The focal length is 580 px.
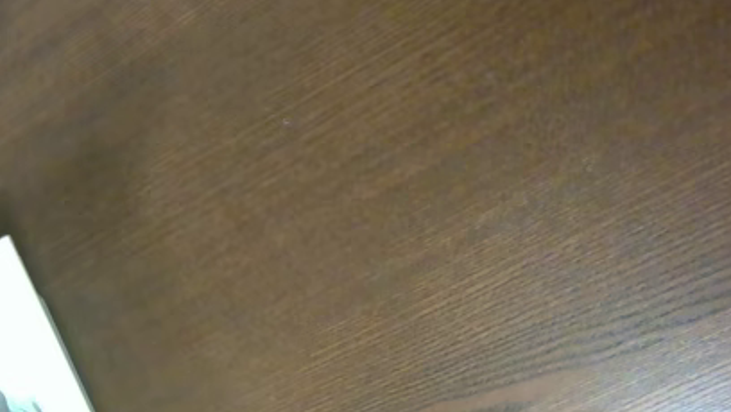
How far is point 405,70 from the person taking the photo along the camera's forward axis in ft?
1.068

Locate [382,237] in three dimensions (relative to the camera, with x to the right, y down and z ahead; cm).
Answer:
(0.8, 1.7, 31.8)

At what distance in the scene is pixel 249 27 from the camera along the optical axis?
0.333 metres

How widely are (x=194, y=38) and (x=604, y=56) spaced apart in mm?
223

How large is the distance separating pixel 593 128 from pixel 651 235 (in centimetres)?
6.1

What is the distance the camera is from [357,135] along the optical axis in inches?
12.74

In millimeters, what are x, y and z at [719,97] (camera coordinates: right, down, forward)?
(174, -53, 315)

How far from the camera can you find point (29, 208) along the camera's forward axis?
1.085ft

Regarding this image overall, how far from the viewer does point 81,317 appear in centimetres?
32.3

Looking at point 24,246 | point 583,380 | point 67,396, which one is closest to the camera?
point 67,396

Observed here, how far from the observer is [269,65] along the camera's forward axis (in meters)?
0.330

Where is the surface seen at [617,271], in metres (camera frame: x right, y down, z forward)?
(0.126, 0.034, 0.310)

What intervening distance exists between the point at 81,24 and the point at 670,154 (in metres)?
0.337

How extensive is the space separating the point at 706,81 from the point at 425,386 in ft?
0.685

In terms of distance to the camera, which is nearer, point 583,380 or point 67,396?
point 67,396

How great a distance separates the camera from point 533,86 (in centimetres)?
32.1

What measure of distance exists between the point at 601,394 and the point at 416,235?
0.399ft

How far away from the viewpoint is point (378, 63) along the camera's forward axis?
32.7 cm

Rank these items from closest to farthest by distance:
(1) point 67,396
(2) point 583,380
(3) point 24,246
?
(1) point 67,396 → (2) point 583,380 → (3) point 24,246

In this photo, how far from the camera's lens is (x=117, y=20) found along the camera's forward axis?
1.110 ft

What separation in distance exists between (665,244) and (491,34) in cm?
13.9

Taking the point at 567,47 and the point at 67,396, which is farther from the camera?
the point at 567,47
